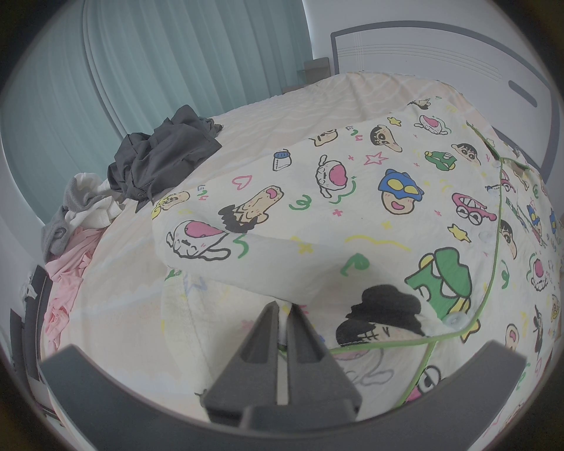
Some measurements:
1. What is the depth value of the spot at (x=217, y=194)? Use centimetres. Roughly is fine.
15 cm.
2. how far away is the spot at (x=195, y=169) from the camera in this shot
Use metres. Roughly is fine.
0.24 m.
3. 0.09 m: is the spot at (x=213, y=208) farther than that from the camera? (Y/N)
Y.
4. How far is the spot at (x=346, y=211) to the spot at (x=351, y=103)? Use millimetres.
447 mm.
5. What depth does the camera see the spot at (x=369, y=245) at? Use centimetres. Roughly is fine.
9 cm.
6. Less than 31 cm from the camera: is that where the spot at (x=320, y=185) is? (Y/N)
Y.
